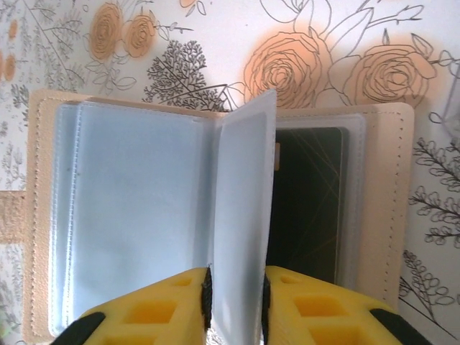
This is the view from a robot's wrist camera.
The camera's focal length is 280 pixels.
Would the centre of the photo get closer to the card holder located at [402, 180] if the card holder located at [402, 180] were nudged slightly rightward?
No
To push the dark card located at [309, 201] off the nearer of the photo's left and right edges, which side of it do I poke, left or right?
Left
